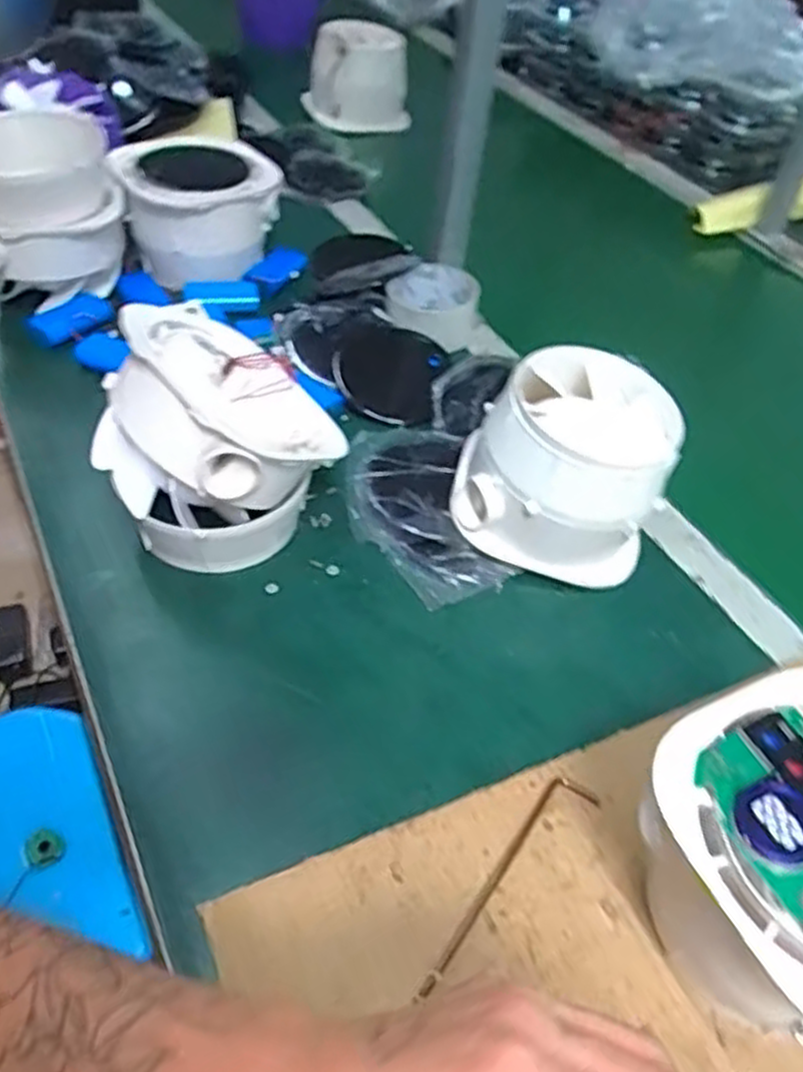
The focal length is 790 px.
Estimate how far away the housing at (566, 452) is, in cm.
54.9
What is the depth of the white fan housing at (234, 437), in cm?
51.2
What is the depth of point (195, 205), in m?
0.720
